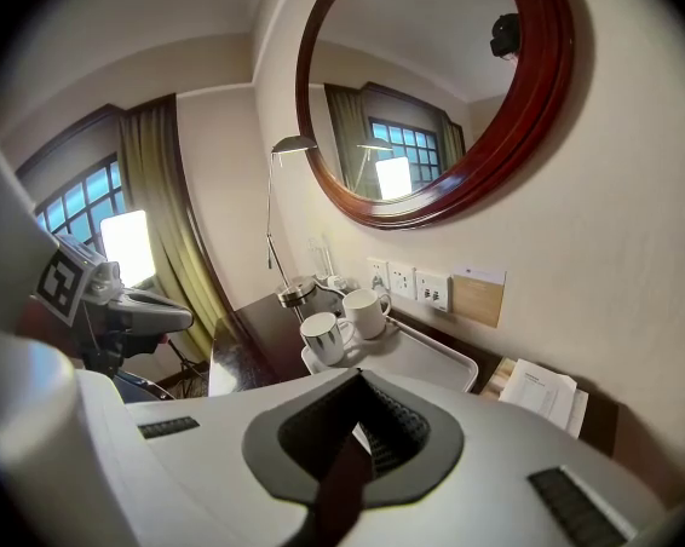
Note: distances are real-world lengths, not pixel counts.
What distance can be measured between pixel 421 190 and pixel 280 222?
1215mm

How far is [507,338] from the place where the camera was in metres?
0.25

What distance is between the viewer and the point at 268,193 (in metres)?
1.24

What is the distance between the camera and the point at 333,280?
28.22 inches

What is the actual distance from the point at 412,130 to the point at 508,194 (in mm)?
207

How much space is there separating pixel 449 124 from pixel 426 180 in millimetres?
106

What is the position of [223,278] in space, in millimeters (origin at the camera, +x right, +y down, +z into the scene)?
(-865, 38, 1212)

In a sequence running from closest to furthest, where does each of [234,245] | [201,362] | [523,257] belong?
[523,257]
[234,245]
[201,362]

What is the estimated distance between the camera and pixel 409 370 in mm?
304

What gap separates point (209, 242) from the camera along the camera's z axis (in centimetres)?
112.9

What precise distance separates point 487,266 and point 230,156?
5.067ft

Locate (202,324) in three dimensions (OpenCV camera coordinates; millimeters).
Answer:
(-1127, 405, 1259)

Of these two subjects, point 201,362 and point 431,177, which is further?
point 201,362

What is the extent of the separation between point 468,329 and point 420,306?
13.6cm

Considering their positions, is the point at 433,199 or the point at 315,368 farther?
the point at 315,368

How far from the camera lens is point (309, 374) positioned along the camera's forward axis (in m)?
0.38

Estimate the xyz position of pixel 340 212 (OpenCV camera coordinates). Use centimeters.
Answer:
(-0.8, -21.4, 61.9)

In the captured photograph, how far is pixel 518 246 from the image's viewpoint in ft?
0.67

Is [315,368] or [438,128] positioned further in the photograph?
[315,368]

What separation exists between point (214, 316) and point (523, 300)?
1.68m

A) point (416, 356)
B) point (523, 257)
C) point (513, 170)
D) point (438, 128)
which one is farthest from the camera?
point (416, 356)

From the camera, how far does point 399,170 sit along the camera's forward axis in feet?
1.10

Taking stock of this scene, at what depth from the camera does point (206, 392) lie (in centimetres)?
114.7
